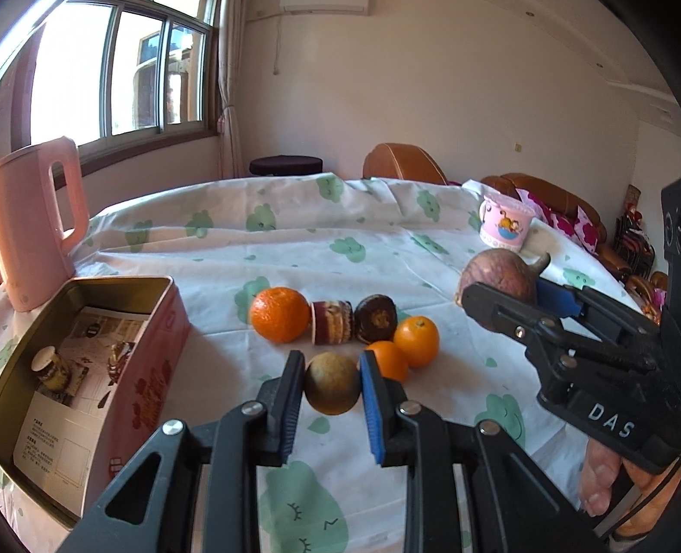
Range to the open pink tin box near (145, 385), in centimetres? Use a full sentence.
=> From the viewpoint of this photo, the open pink tin box near (145, 385) is 11.8 cm away.
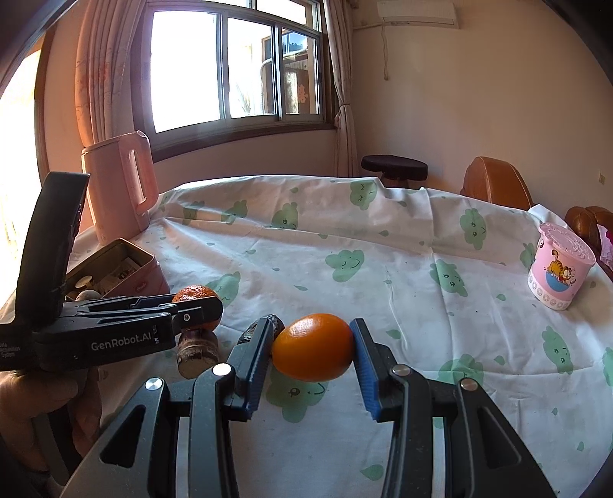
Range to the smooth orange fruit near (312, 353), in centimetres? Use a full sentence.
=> From the viewpoint of this photo, the smooth orange fruit near (312, 353) is 9.5 cm away.
